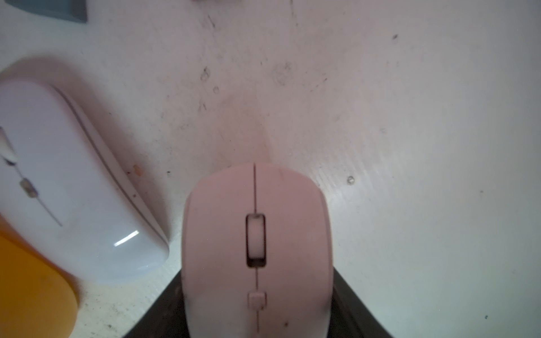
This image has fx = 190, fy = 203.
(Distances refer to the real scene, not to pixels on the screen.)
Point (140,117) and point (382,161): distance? approximately 14.2 cm
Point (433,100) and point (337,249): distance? approximately 10.5 cm
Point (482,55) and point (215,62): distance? approximately 14.2 cm
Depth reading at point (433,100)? approximately 10.7 cm
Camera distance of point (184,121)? approximately 10.3 cm
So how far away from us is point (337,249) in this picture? approximately 13.8 cm
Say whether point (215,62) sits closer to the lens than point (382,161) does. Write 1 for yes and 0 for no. 1
